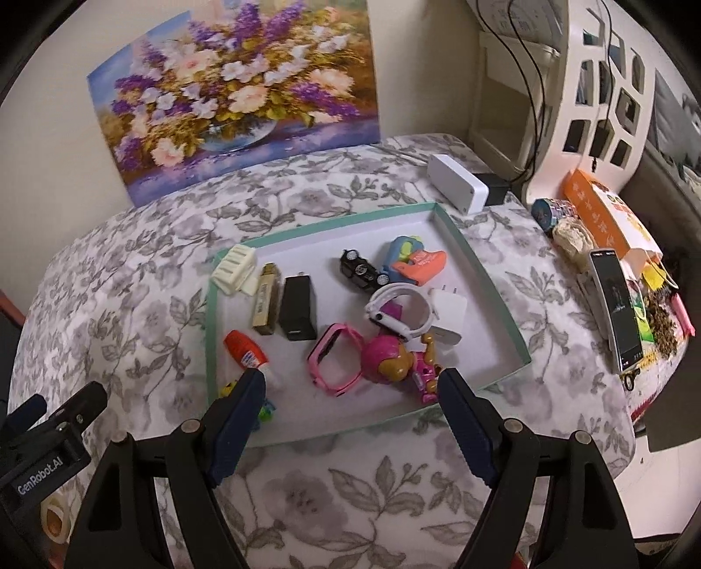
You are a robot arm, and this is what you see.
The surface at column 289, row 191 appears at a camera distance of 40 cm.
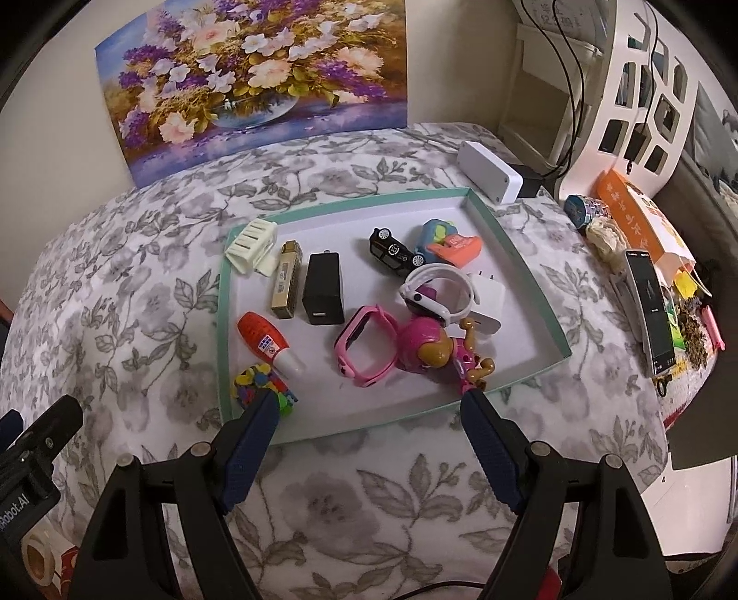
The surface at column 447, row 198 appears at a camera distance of 31 cm.
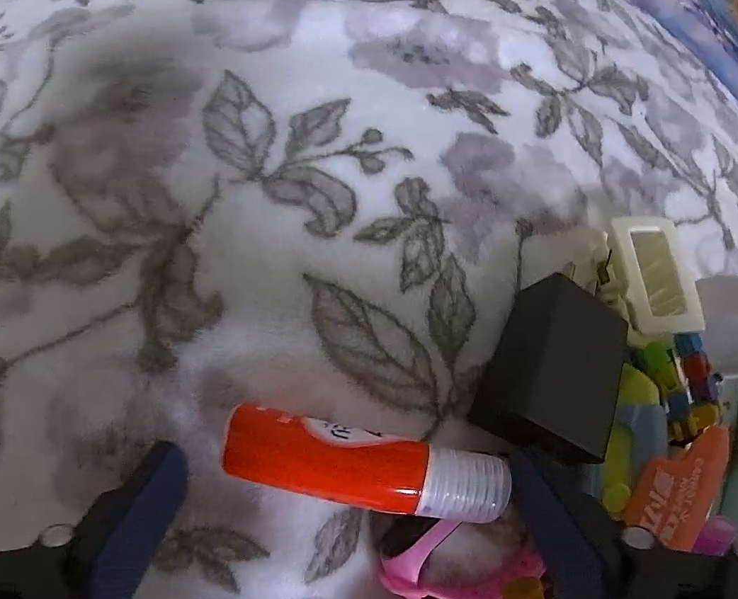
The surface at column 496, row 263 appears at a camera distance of 15 cm.
